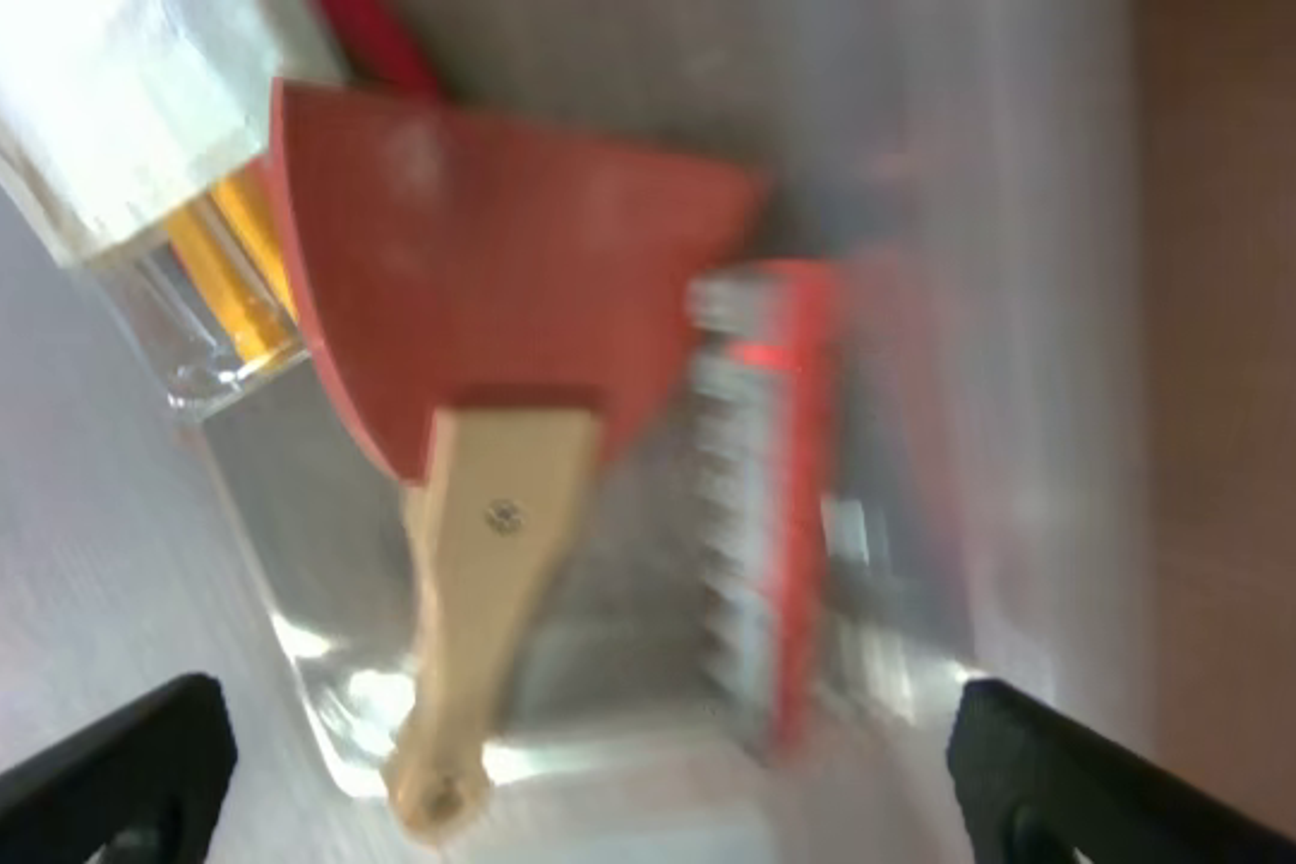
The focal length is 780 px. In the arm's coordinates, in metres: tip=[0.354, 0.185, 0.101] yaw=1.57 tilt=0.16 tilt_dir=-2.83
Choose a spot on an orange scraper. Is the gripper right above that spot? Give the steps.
Orange scraper: at (498, 238)
Spot straight below the gripper: (604, 476)
Gap right in the picture: about -0.021 m
Gap up in the picture: about 0.054 m
Picture right, in the arm's axes = (cos(yaw), sin(yaw)) = (cos(1.57), sin(1.57)) = (0.001, 1.000)
Picture up, in the arm's axes = (-sin(yaw), cos(yaw)) = (-1.000, 0.001)
Move = gap right * picture right + gap up * picture up = -0.021 * (0.001, 1.000) + 0.054 * (-1.000, 0.001) = (-0.054, -0.021) m
Goal = tip + move = (0.354, 0.185) + (-0.054, -0.021) = (0.300, 0.164) m
Distance to move = sqrt((-0.054)^2 + (-0.021)^2) = 0.058 m
Lined up (within 0.02 m)? 0.058 >= 0.02, so no
